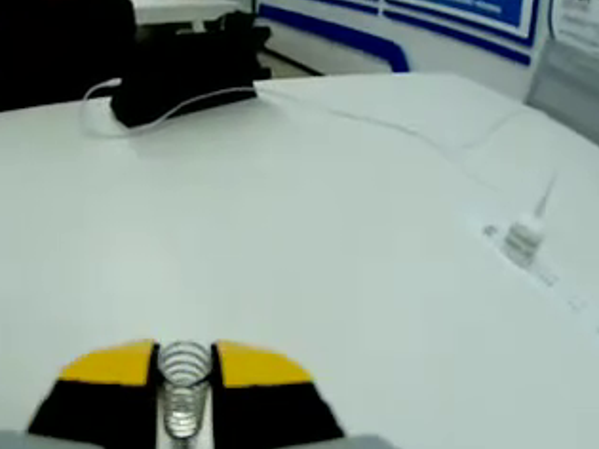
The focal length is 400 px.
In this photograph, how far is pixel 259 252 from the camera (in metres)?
0.317

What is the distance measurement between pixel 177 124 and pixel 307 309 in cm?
33.5

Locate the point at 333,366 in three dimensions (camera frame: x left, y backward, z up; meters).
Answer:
(-0.025, -0.240, -0.088)

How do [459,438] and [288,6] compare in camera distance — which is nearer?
[459,438]

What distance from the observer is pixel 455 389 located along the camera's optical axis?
0.234 m

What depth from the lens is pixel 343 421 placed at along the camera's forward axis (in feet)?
0.687

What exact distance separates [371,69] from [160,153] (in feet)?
8.832

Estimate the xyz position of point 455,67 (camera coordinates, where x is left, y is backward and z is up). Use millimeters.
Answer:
(-1001, -2184, 878)

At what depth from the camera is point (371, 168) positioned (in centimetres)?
45.9

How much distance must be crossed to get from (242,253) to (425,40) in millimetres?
2468

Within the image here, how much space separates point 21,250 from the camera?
0.262 m

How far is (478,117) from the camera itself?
2.273 feet

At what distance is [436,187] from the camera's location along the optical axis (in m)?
0.444

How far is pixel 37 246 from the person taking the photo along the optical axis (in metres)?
0.270

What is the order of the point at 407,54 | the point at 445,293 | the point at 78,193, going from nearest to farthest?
the point at 445,293
the point at 78,193
the point at 407,54

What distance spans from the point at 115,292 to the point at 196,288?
58 millimetres

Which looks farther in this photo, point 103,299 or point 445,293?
point 445,293

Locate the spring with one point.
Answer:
[185,387]
